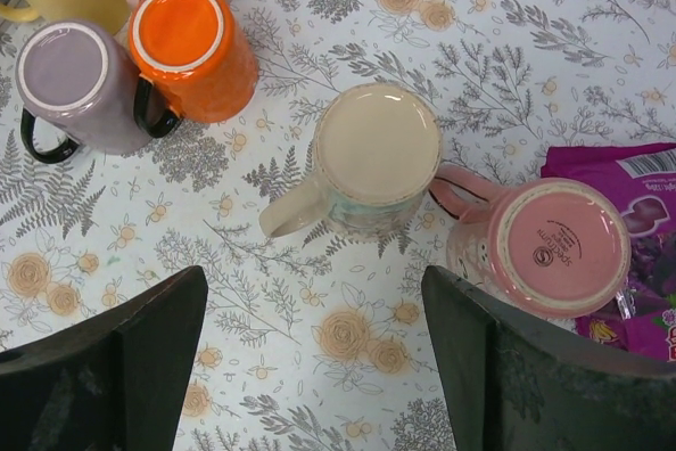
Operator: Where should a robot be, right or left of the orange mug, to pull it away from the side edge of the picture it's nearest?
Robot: right
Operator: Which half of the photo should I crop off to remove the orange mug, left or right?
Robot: left
